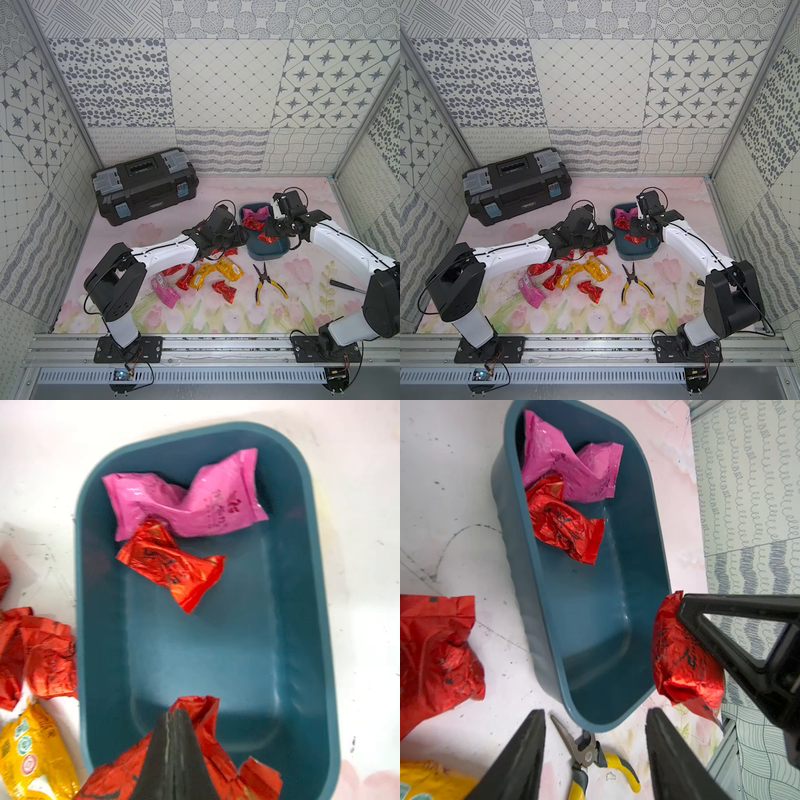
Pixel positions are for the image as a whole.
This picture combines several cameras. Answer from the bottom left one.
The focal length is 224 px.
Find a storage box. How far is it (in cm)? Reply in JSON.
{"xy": [200, 659], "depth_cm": 21.4}
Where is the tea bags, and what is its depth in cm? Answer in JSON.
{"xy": [170, 566], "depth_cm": 19.5}
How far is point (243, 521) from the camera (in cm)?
19.1
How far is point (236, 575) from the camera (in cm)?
21.3
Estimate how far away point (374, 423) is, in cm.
20.1
